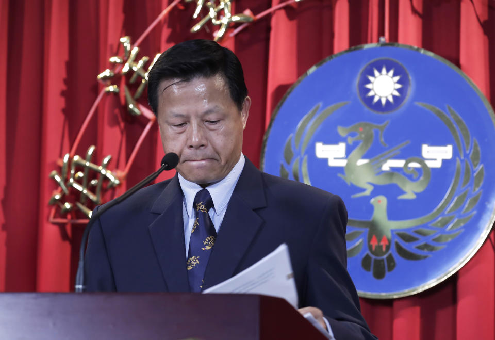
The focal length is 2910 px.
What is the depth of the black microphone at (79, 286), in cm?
448.5
